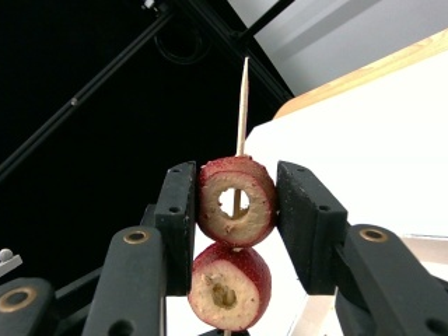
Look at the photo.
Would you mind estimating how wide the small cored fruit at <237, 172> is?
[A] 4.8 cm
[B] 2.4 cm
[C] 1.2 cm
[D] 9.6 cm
B
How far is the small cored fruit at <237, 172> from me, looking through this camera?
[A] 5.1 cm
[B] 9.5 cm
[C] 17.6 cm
B
